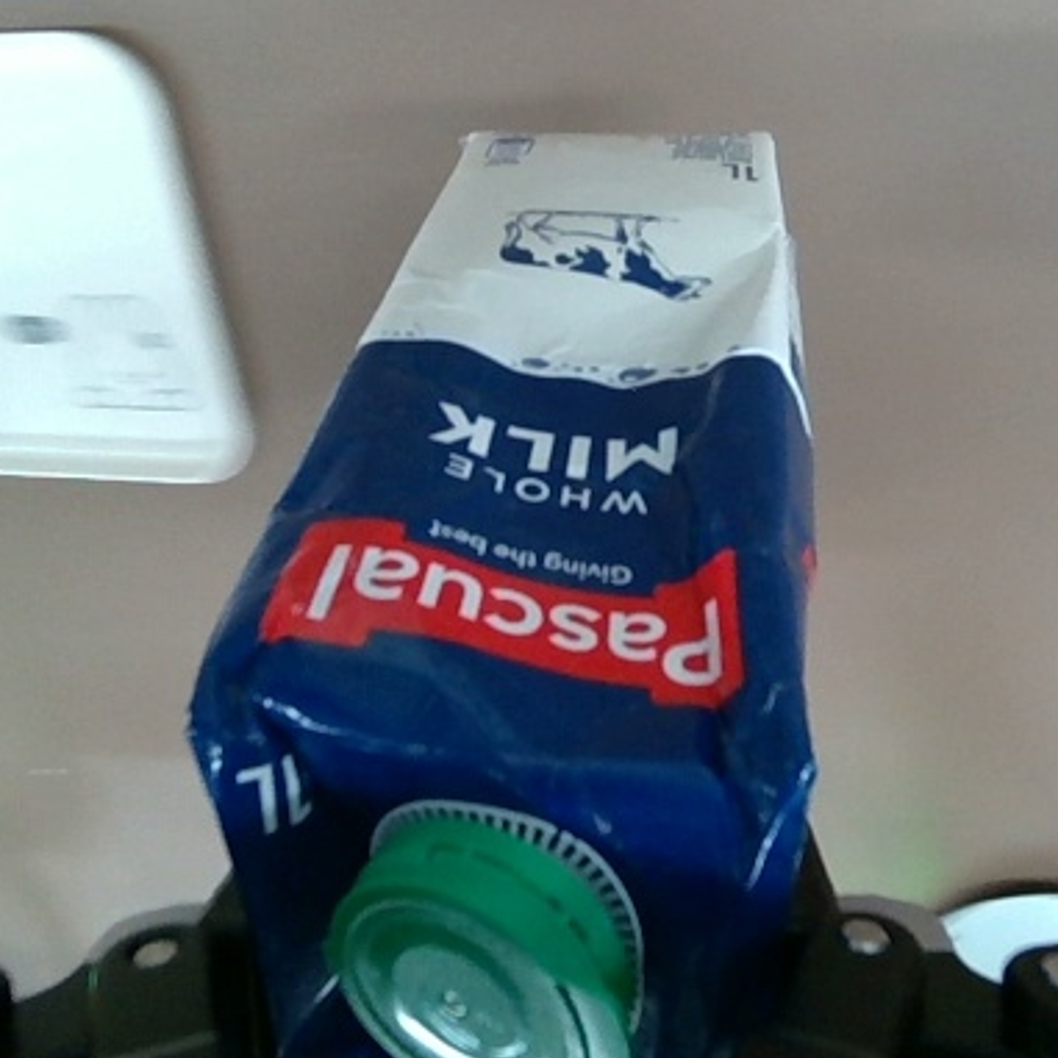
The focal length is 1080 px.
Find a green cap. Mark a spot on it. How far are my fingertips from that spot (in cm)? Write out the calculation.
Where the fingertips would meet: at (538, 828), depth ≈ 16.4 cm
Green cap: at (487, 967), depth ≈ 9.7 cm
Ahead = object depth − fingertip depth = 9.7 − 16.4 = -6.7 cm
Right of the fingertips ≈ 0.0 cm
Down from the fingertips ≈ -1.1 cm
Distance = √(ahead² + right² + down²) = √((-6.7)² + 0.0² + (-1.1)²) = 6.8 cm
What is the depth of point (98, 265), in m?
0.496
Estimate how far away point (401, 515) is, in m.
0.125
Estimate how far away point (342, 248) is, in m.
0.478
